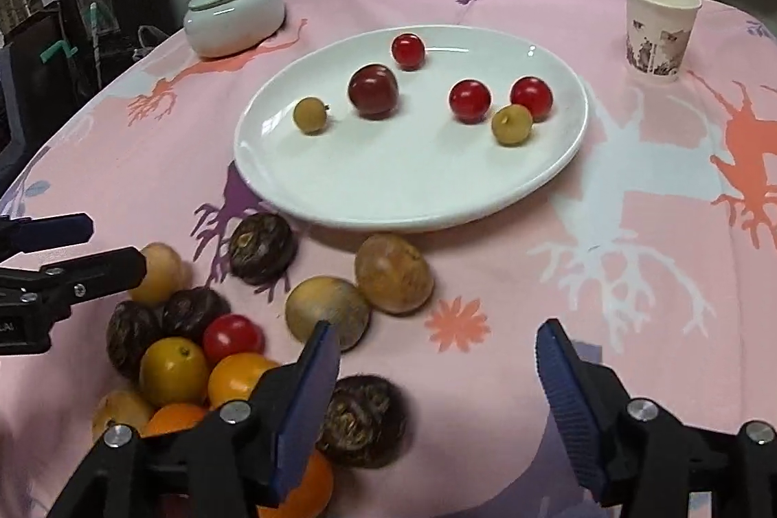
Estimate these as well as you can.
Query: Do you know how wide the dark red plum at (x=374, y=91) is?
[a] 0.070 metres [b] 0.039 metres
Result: b
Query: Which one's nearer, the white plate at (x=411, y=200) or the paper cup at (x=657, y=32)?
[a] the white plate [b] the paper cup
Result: a
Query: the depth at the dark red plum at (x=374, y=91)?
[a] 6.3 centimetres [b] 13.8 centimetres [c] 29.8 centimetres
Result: c
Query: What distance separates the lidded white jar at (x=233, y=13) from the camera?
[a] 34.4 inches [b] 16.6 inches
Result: b
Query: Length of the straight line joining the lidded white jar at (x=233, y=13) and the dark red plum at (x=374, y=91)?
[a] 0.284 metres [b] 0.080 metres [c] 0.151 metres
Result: a
